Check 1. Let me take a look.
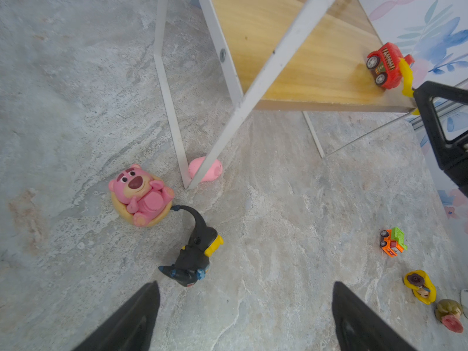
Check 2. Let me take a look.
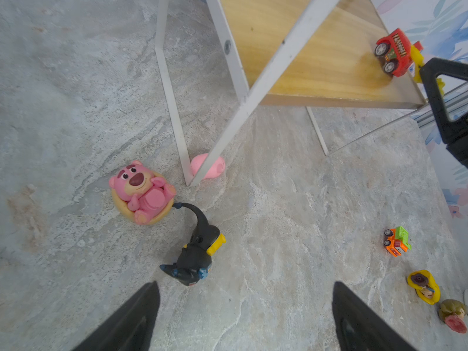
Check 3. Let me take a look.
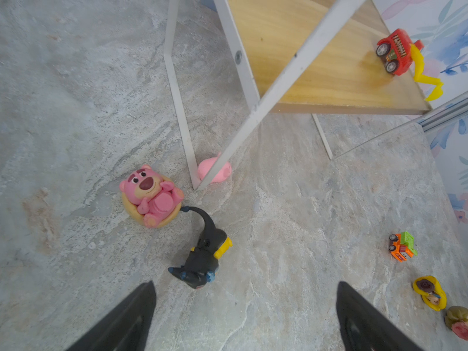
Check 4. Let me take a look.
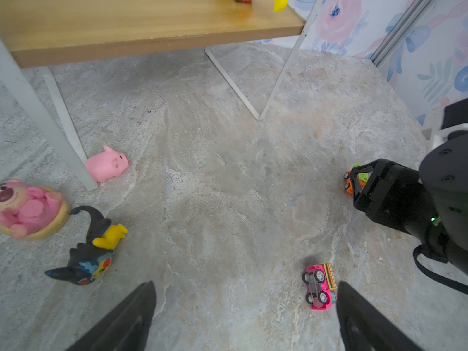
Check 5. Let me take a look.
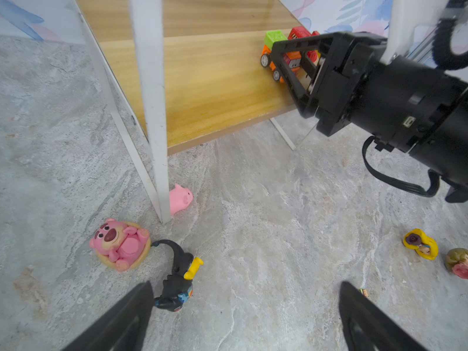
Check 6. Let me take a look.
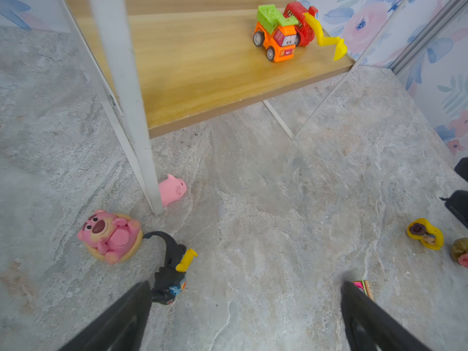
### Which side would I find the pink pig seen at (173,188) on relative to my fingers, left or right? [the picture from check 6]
Left.

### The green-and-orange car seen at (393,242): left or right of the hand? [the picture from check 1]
Right.

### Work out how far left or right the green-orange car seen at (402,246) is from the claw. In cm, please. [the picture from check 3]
Right 30.7 centimeters.

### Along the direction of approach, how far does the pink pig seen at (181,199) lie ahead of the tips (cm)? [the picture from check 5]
17.6 centimeters.

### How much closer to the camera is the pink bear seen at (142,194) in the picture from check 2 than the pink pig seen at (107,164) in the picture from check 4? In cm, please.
4.4 centimeters.

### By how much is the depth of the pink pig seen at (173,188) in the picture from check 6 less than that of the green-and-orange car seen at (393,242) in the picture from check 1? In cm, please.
11.5 centimeters.

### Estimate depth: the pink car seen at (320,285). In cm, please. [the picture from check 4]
24.1 centimeters.

